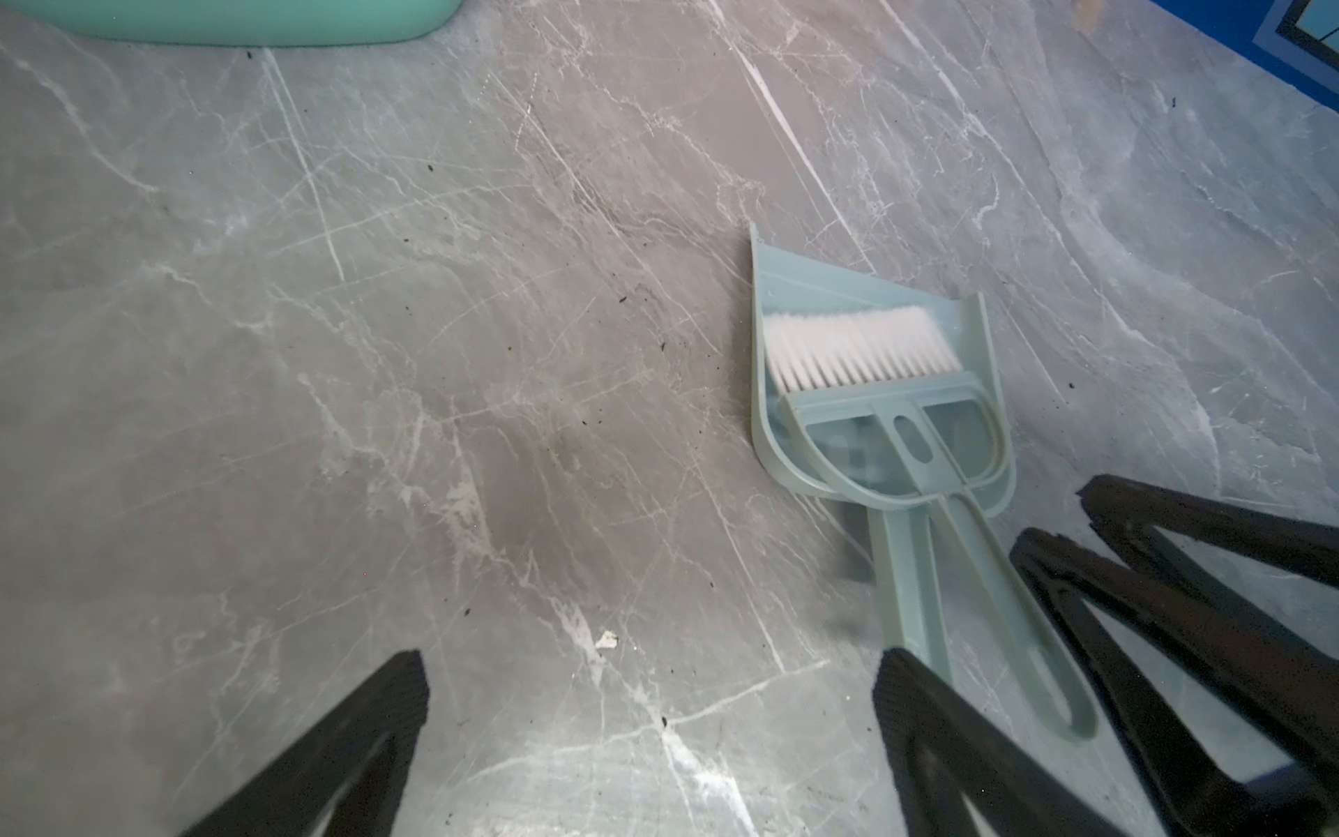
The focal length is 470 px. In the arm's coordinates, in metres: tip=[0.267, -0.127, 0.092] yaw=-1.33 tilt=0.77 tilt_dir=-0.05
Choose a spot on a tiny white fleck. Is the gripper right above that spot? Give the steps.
Tiny white fleck: pixel (605, 639)
Where the gripper would land: (588, 619)
Error right in the picture ≈ 0.007 m
Error up in the picture ≈ -0.007 m
Picture right, in the arm's axes = (cos(yaw), sin(yaw)) = (cos(-1.33), sin(-1.33)) = (0.238, -0.971)
Picture up, in the arm's axes = (-sin(yaw), cos(yaw)) = (0.971, 0.238)
Move = error right × picture right + error up × picture up = 0.007 × (0.238, -0.971) + (-0.007) × (0.971, 0.238) = (-0.005, -0.008) m
New position = tip + move = (0.267, -0.127) + (-0.005, -0.008) = (0.262, -0.135) m
Distance to move = √((-0.005)² + (-0.008)²) = 0.009 m
Lined up (within 0.02 m)? 0.009 < 0.02, so yes
